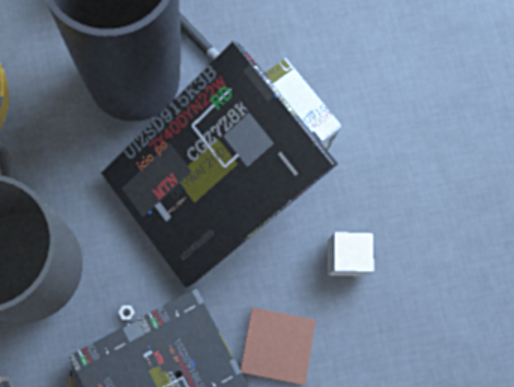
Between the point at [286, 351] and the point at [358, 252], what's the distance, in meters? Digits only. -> 0.087
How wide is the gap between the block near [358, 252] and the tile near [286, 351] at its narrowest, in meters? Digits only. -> 0.035
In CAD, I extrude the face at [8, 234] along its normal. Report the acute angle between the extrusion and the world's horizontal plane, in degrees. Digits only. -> 90
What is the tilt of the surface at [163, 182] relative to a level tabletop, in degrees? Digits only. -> 29
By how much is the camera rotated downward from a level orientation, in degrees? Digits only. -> 74
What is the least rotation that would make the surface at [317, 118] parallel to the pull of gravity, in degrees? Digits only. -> 90
